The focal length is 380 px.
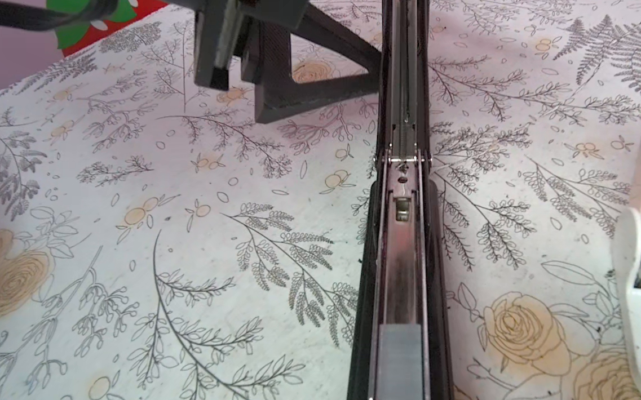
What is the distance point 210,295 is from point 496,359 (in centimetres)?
12.9

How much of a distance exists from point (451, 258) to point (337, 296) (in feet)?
0.169

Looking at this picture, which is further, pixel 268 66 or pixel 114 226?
pixel 114 226

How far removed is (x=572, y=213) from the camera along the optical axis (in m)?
0.150

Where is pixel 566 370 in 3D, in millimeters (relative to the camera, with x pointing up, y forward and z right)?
(-55, 113, 85)

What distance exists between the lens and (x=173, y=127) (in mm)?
293

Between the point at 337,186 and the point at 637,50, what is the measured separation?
198mm

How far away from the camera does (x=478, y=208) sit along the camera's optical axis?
168 mm

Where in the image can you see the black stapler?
(400, 201)

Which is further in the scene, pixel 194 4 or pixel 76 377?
pixel 76 377

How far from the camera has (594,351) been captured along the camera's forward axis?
0.373 feet

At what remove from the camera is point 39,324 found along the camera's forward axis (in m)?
0.208

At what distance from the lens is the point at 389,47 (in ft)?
0.673

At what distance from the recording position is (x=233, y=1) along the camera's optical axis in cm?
13.4

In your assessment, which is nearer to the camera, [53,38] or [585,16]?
[585,16]

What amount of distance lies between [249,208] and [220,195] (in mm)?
24

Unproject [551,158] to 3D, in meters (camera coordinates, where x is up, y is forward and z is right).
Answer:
(0.020, 0.173, 0.115)

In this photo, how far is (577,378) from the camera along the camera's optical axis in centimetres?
11.1
